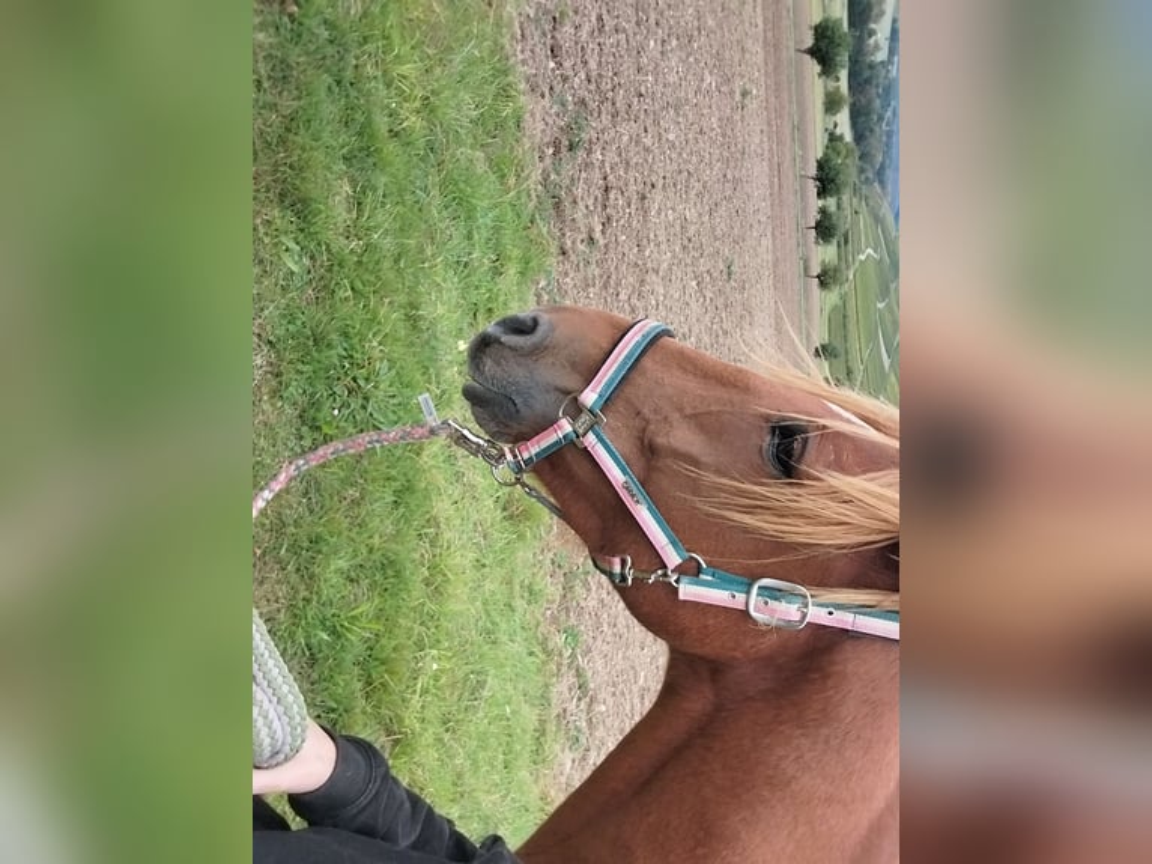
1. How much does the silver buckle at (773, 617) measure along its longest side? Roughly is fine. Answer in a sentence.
The length of the silver buckle at (773, 617) is about 61 millimetres.
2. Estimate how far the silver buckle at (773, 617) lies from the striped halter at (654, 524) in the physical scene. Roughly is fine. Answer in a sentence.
The distance separating the striped halter at (654, 524) and the silver buckle at (773, 617) is roughly 151 millimetres.
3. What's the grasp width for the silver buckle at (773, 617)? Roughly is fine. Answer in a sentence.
To fit around the silver buckle at (773, 617), the fingers should spread 43 millimetres.
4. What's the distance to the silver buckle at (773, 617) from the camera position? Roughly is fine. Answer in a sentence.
The silver buckle at (773, 617) lies at roughly 1137 millimetres from the camera.
